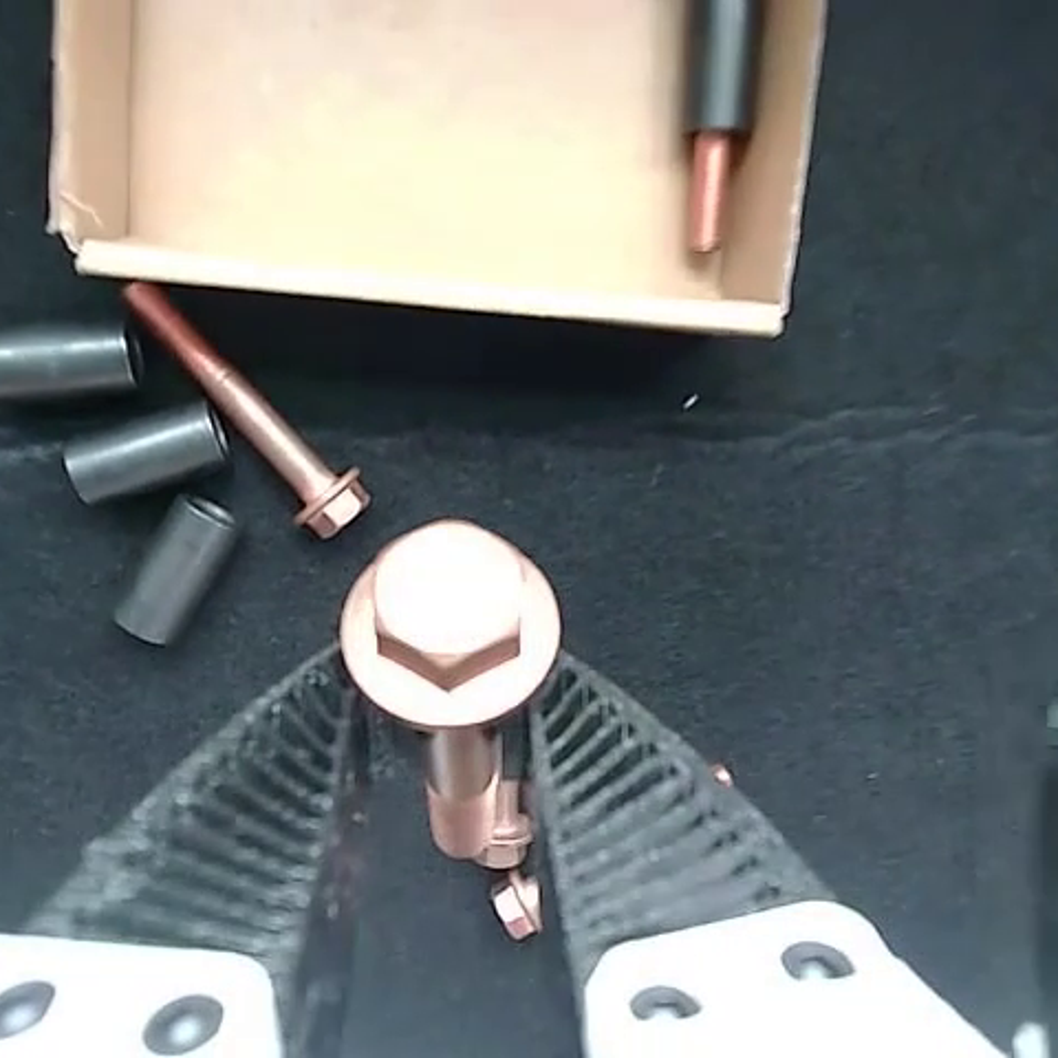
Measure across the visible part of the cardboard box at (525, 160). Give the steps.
Real span ~ 15.1 cm
Edge pixels: (51, 145), (807, 169)
Span in pixels = sqrt((807 - 51)**2 + (169 - 145)**2) = 756 px
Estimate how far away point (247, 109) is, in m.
0.224
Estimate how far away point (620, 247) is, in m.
0.240
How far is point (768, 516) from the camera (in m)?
0.259
